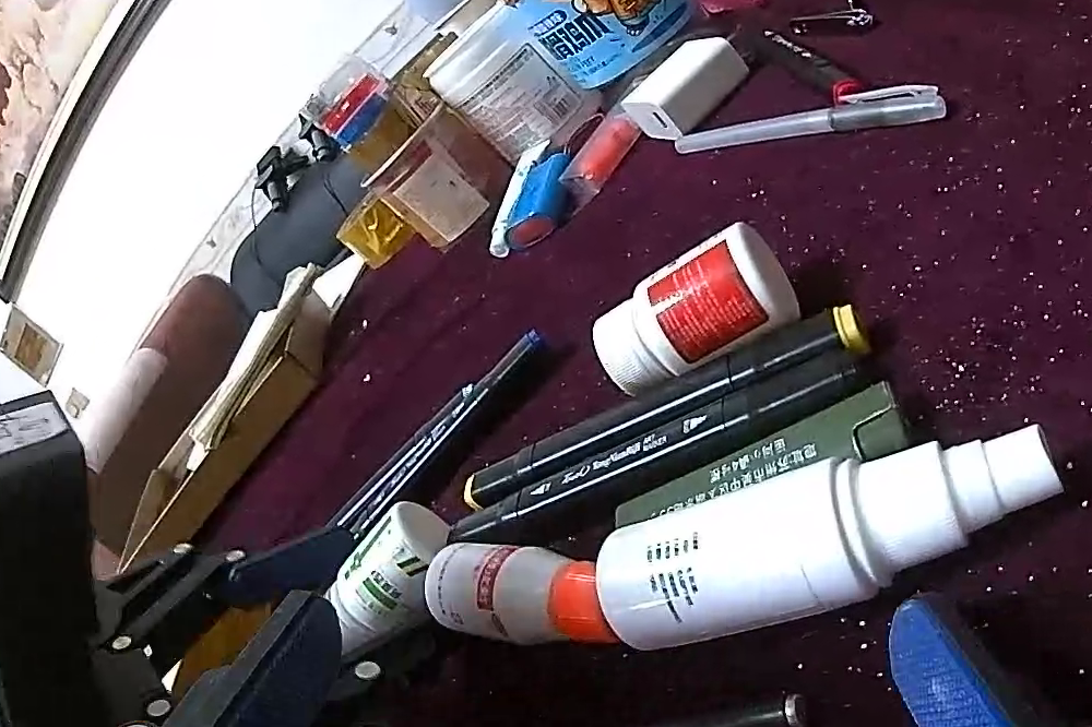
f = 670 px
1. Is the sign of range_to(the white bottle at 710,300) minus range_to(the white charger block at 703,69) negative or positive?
negative
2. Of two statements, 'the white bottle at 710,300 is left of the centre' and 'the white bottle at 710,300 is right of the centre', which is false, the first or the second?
the first
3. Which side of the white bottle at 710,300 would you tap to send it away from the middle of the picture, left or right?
left
